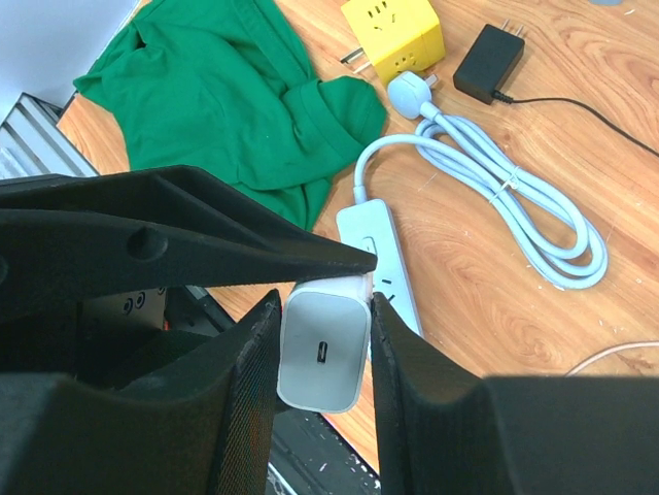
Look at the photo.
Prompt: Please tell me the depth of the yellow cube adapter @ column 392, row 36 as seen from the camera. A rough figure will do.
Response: 13 in

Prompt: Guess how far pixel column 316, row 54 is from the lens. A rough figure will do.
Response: 16 in

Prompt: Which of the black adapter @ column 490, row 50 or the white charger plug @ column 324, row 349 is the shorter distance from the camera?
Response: the white charger plug

